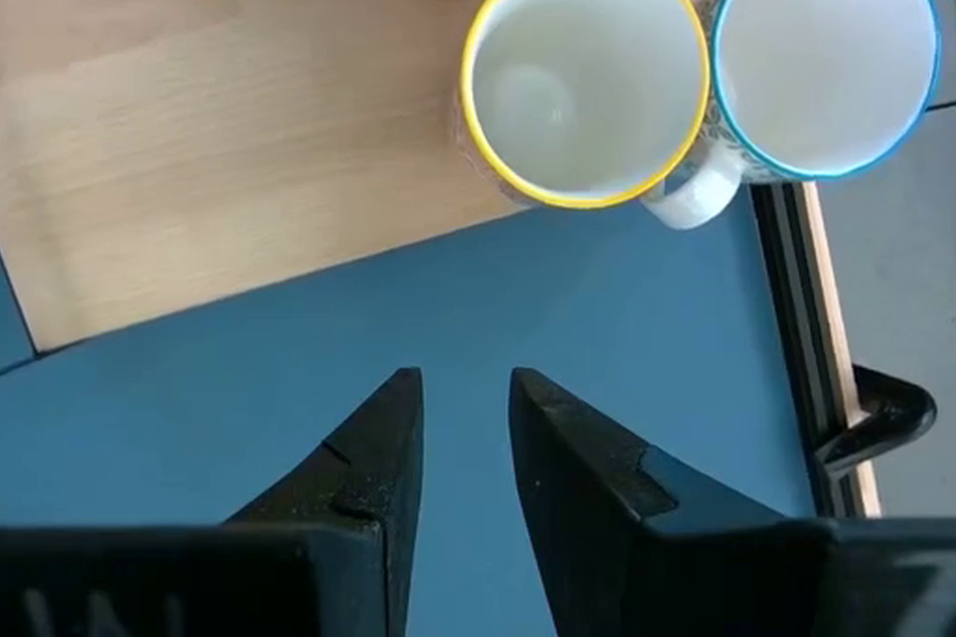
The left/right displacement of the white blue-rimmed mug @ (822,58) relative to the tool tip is 134 millimetres right.
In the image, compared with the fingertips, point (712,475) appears lower.
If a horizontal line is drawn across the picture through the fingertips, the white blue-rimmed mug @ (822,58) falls above it.
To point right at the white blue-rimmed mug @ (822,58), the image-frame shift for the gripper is up.
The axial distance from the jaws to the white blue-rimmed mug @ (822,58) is 139 millimetres.
